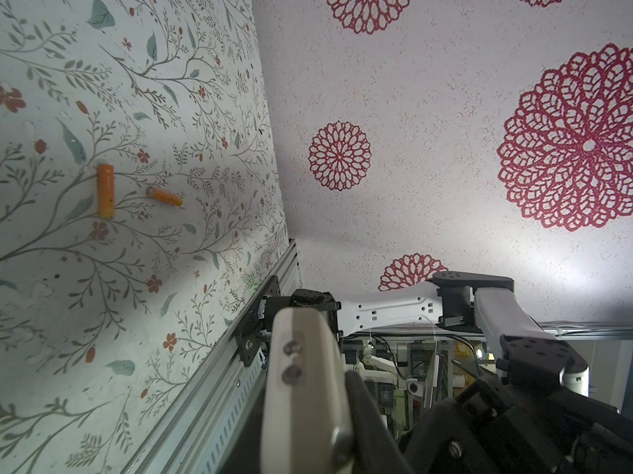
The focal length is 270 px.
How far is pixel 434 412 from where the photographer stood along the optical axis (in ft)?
0.52

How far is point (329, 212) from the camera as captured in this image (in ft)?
2.53

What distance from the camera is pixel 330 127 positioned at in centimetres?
70.6

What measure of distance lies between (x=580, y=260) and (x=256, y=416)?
940mm

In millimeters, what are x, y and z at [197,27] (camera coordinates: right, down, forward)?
(-173, -287, 383)

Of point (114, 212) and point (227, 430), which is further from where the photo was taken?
point (227, 430)

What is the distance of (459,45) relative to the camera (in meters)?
0.61

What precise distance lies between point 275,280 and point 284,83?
48.0 centimetres

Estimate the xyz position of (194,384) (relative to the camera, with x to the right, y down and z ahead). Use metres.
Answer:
(-0.147, 0.165, 0.317)

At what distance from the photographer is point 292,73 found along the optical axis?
0.68 meters

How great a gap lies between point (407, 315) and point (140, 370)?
1.293 feet

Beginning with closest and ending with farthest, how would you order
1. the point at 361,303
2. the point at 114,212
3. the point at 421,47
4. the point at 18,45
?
the point at 18,45 → the point at 114,212 → the point at 361,303 → the point at 421,47

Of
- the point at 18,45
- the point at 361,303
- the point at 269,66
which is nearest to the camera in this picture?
the point at 18,45

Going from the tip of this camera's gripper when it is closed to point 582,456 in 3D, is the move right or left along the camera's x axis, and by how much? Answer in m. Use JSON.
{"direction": "right", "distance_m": 0.173}

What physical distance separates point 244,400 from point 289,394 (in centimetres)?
44.3

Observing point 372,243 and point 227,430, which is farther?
point 372,243

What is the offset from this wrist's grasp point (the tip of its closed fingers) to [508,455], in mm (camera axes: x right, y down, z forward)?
(107, 61, 53)

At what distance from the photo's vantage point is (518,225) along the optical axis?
2.297 feet

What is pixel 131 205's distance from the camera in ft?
0.82

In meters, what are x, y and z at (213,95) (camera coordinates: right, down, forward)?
(-0.161, -0.207, 0.412)

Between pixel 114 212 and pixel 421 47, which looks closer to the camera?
pixel 114 212

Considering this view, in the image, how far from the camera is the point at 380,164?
2.338ft

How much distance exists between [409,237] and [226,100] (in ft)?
1.83

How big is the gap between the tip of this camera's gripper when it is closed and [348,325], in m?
0.38

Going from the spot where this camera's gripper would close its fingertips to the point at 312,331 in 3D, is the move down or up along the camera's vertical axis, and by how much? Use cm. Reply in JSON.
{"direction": "up", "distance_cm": 2.4}

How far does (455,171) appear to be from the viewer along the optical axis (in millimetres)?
688

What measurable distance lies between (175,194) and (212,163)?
99 mm
